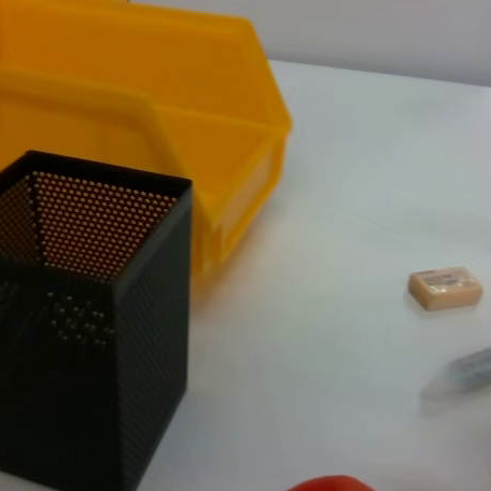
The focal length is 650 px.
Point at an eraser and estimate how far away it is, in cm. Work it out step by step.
Pixel: (446, 288)
Edges: (442, 268), (448, 307)
Span in the image = √((448 - 442)² + (307 - 268)²) = 39 px
Real span ≈ 2.3 cm
Depth = focal length × real span / span in the image = 650 × 2.3 / 39 = 38.3 cm
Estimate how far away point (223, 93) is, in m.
0.415
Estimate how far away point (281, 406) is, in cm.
30.0
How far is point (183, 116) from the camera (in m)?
0.432
